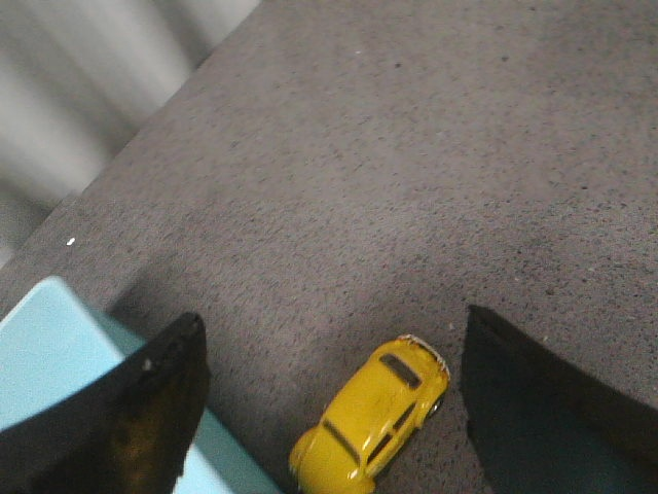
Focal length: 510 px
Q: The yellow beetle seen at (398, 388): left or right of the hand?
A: right
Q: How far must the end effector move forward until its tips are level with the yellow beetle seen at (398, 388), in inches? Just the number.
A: 5.1
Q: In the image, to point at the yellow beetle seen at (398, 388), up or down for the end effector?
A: down
